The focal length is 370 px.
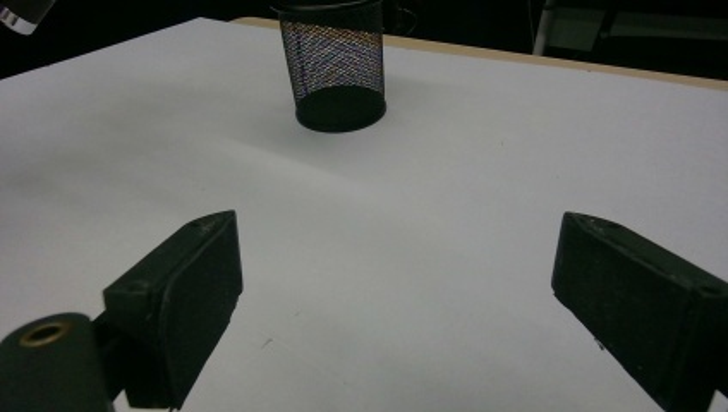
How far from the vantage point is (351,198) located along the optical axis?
0.25m

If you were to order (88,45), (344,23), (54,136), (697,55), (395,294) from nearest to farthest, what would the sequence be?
(395,294)
(344,23)
(54,136)
(697,55)
(88,45)

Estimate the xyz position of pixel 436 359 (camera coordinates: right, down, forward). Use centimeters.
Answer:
(3.3, 6.8, 16.4)

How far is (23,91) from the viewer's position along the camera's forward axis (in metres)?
0.42

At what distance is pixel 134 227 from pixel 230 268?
19.4 cm

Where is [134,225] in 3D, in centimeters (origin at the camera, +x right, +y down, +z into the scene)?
(-14.9, 1.3, 24.3)

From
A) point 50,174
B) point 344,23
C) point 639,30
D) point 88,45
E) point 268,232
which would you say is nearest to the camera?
point 268,232

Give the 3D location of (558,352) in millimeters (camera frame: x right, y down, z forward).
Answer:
(86, 65, 163)

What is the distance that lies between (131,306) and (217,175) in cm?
23.6

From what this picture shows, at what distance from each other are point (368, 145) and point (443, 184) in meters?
0.07

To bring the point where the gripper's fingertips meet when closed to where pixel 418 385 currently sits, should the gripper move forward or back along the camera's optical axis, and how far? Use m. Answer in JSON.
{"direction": "forward", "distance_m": 0.044}

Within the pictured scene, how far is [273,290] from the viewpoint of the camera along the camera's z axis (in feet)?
0.65

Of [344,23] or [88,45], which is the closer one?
[344,23]

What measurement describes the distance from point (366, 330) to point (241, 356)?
0.193 ft

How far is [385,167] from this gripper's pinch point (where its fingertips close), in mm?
165

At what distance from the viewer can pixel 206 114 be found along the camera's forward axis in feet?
1.17

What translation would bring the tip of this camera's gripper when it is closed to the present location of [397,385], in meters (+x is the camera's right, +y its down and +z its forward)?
(0.006, 0.069, 0.044)

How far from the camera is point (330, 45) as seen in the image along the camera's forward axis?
26.9 centimetres

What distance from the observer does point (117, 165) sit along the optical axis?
298mm

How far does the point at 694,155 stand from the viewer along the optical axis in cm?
26.3

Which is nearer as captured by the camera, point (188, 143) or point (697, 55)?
point (188, 143)

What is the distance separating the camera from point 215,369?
16.7 cm

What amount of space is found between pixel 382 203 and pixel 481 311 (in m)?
0.10

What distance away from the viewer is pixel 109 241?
233 mm

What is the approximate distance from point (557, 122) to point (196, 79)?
37.6 centimetres

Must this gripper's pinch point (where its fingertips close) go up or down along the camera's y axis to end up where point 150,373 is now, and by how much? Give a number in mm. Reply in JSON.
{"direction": "down", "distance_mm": 21}

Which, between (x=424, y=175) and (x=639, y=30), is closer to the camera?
(x=424, y=175)
